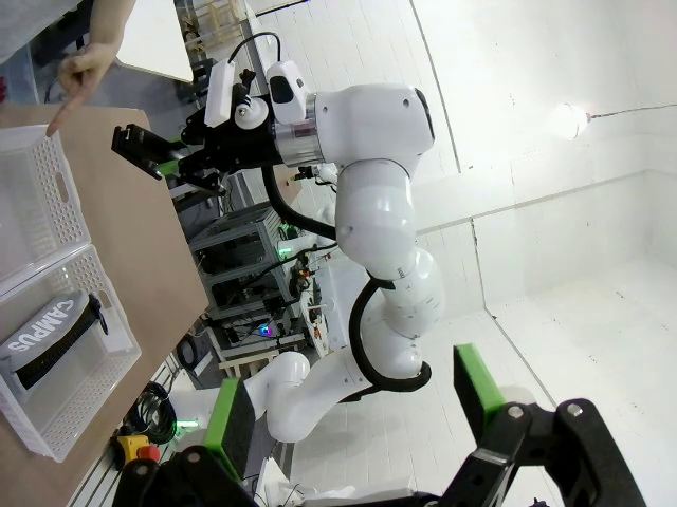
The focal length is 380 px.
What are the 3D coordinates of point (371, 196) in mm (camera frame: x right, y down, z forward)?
(35, -68, 414)

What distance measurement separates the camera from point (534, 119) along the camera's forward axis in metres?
3.915

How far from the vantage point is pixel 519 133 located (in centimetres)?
398.9

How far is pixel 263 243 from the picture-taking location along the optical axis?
7.963 feet

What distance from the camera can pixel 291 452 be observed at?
348.0cm

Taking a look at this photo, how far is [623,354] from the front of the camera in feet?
9.896

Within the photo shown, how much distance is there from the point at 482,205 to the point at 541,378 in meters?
2.102

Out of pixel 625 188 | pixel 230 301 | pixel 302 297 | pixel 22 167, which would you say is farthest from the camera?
pixel 625 188

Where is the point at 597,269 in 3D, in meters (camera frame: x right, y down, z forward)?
(3.579, 0.146, 4.523)

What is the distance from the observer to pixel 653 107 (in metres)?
3.480

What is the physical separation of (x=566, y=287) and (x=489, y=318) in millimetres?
1214

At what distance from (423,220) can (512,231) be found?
1155mm

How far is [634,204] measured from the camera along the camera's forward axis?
4167 millimetres

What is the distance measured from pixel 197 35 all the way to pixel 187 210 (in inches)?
72.50

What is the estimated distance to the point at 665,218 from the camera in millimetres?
3807

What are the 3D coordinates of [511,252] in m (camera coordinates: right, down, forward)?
(2.153, -0.081, 4.509)

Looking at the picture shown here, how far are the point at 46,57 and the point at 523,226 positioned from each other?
4866mm

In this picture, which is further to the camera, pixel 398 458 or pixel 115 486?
pixel 398 458

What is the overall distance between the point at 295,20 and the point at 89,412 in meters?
4.272

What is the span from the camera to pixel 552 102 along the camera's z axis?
12.541 feet

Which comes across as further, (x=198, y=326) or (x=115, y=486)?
(x=198, y=326)

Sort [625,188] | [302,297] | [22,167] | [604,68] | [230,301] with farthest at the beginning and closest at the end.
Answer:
[625,188], [604,68], [230,301], [302,297], [22,167]

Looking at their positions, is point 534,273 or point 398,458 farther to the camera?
point 534,273
